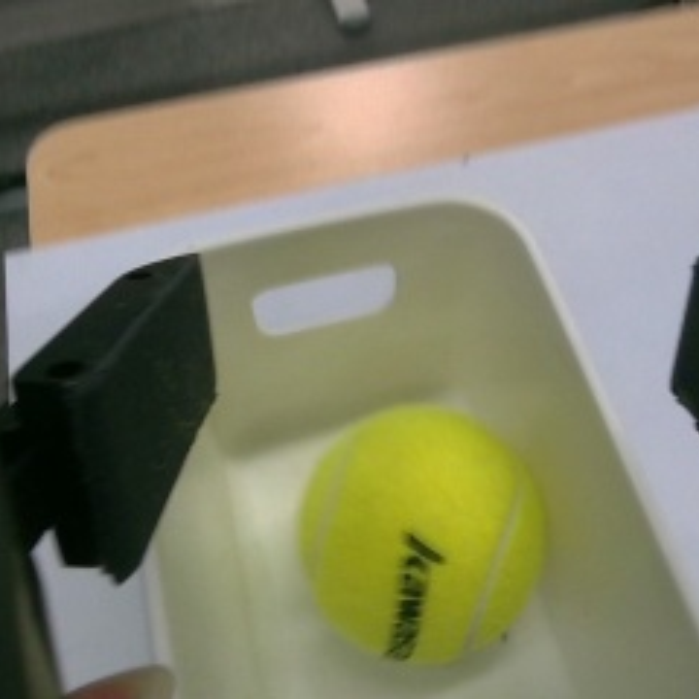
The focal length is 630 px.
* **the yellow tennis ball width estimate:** 2.4 inches
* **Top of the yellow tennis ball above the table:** 2.5 inches
